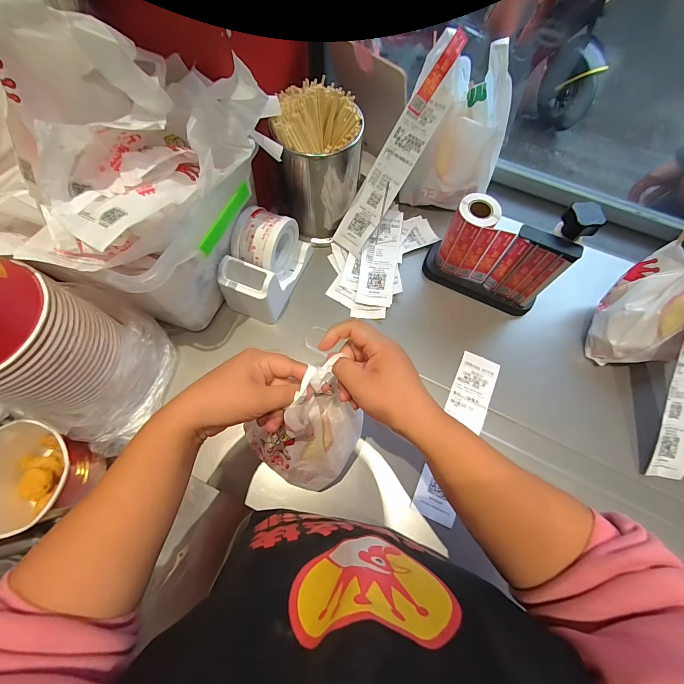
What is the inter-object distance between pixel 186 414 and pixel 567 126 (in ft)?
9.303

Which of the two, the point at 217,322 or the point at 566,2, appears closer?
the point at 217,322

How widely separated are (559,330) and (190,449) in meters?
0.551

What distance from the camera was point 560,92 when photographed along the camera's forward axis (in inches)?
80.46

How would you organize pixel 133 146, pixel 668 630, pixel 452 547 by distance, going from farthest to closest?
pixel 452 547 > pixel 133 146 > pixel 668 630

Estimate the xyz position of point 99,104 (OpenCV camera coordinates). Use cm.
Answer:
(-24.5, -24.0, 33.2)

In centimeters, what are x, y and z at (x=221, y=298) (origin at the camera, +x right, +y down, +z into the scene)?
(-17.9, -6.5, 49.1)

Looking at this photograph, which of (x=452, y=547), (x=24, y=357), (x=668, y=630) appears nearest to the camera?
(x=668, y=630)

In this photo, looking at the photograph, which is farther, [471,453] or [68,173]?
[68,173]

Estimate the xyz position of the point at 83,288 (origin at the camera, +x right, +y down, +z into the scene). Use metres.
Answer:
(-0.338, -0.070, 0.430)

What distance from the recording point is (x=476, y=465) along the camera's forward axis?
0.266 metres

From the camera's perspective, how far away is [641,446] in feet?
1.503

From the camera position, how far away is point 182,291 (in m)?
0.416

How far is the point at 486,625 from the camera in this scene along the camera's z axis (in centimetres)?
20.3

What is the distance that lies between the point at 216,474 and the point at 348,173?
1.500ft

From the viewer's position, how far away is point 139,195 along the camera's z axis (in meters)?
0.319

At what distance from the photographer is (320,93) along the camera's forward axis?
0.434 m

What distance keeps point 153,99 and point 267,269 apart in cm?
20.8

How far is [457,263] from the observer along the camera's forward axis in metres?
0.502

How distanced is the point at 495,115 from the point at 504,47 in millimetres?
71

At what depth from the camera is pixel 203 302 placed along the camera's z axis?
1.478 feet

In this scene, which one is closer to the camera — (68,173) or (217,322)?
(68,173)

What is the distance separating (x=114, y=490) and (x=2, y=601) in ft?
0.251
